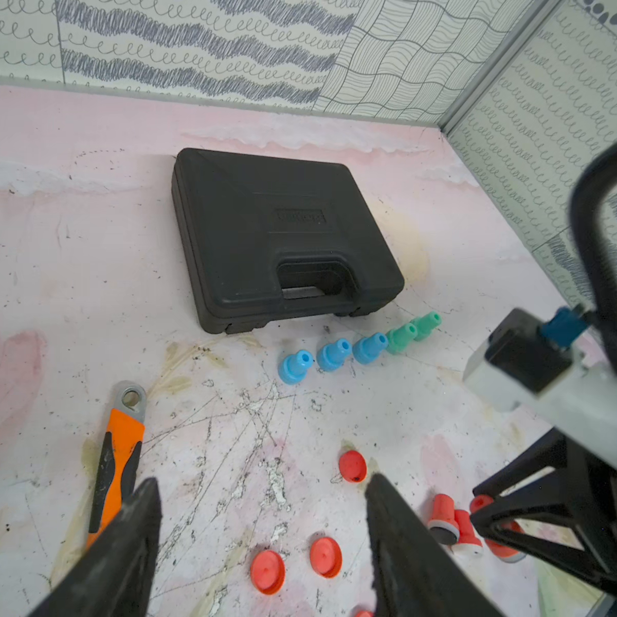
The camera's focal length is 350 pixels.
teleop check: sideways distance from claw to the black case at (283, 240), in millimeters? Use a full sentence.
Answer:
The TCP must translate sideways to align with the black case at (283, 240), by 19 mm to the right.
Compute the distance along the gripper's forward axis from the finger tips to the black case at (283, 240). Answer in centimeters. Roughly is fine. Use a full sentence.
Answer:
In the pointing direction, the distance still to close between the jaws and the black case at (283, 240) is 28 cm.
